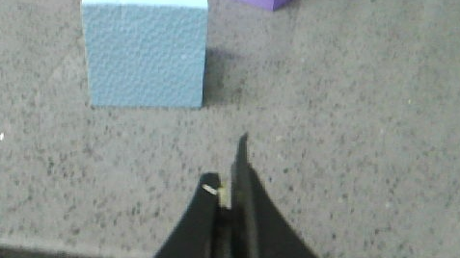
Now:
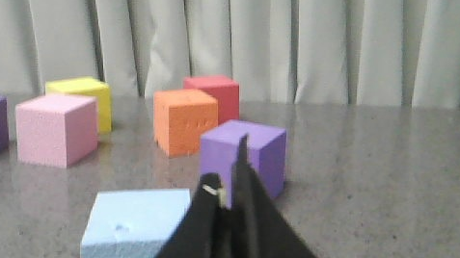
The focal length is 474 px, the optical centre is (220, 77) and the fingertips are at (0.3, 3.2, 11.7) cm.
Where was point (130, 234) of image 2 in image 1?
out of view
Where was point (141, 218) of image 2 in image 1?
out of view
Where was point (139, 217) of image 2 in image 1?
out of view
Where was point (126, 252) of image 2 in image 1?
[133, 16]
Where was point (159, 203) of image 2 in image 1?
out of view
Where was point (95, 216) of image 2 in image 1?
out of view
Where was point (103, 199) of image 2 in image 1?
out of view
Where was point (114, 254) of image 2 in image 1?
[119, 17]
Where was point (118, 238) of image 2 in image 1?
[123, 1]
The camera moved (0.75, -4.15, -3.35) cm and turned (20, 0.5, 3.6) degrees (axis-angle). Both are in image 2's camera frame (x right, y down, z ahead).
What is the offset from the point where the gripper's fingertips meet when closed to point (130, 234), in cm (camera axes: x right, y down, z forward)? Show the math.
In image 1: out of view, so can't triangulate
Depth ≈ 26.4 cm
Right of the camera = (x - centre x) × depth / focal length = (130 - 220) × 26.4 / 474 = -5.0 cm
Down from the camera = (y - centre y) × depth / focal length = (234 - 77) × 26.4 / 474 = 8.7 cm
From the fingertips = (right, down, depth) - fingertips = (-5.0, 8.7, 26.4) - (0.3, 3.2, 11.7) = (-5.3, 5.5, 14.7) cm
Between the fingers? no
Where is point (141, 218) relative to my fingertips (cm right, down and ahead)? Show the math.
In image 1: out of view, so can't triangulate
Depth ≈ 28.1 cm
Right of the camera = (x - centre x) × depth / focal length = (141 - 220) × 28.1 / 474 = -4.7 cm
Down from the camera = (y - centre y) × depth / focal length = (218 - 77) × 28.1 / 474 = 8.4 cm
From the fingertips = (right, down, depth) - fingertips = (-4.7, 8.4, 28.1) - (0.3, 3.2, 11.7) = (-5.0, 5.2, 16.4) cm
Between the fingers? no
